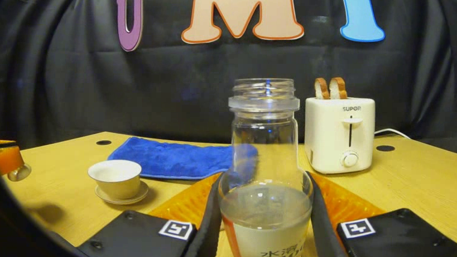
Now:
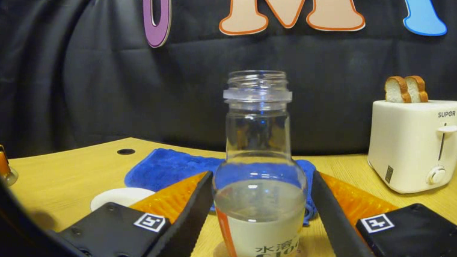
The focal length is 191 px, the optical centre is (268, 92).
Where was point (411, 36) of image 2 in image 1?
[347, 42]
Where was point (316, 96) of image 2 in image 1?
hidden
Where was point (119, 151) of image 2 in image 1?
[98, 143]
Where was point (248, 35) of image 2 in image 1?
[204, 43]
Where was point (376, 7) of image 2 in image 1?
[316, 17]
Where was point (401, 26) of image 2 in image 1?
[338, 34]
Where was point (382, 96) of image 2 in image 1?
[313, 94]
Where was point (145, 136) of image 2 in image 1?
[118, 130]
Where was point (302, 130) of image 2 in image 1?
hidden
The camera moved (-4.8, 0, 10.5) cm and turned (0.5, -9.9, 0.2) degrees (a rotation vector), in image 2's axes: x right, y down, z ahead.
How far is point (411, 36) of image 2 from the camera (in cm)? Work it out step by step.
Same point in image 1: (347, 42)
Lens distortion: too large to triangulate
Depth ≈ 38.8 cm
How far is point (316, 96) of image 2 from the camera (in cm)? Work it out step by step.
Same point in image 1: hidden, so can't triangulate
Depth ≈ 44.5 cm
